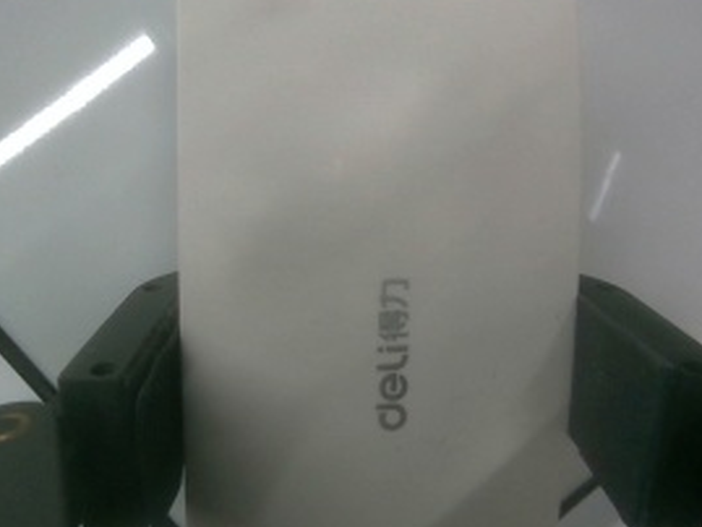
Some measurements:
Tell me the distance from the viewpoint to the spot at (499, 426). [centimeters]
9

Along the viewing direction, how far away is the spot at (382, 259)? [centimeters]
8

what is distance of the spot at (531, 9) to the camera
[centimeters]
9

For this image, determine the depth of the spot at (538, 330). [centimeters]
9

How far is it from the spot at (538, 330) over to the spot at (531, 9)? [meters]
0.05

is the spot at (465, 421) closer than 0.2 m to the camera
yes

